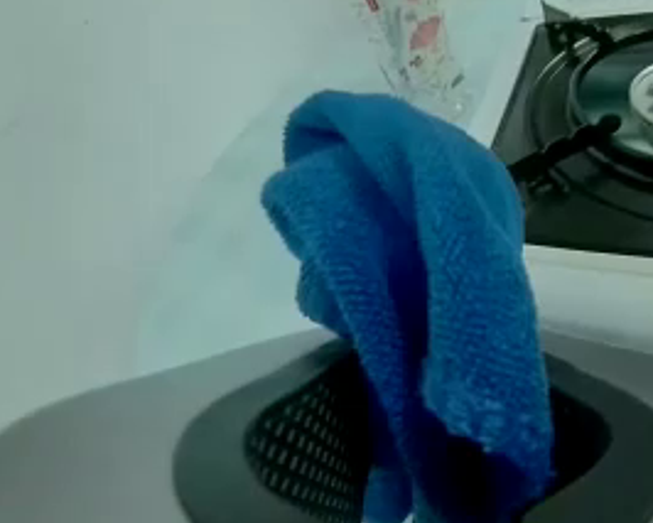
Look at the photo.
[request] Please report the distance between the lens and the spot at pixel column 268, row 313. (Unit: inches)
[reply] 13.2 inches
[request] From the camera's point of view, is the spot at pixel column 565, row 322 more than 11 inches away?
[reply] no
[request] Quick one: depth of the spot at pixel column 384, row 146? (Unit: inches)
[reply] 2.9 inches
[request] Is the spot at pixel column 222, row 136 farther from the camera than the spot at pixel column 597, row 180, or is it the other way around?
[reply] the spot at pixel column 222, row 136
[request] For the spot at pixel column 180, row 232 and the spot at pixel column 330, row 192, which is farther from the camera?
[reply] the spot at pixel column 180, row 232
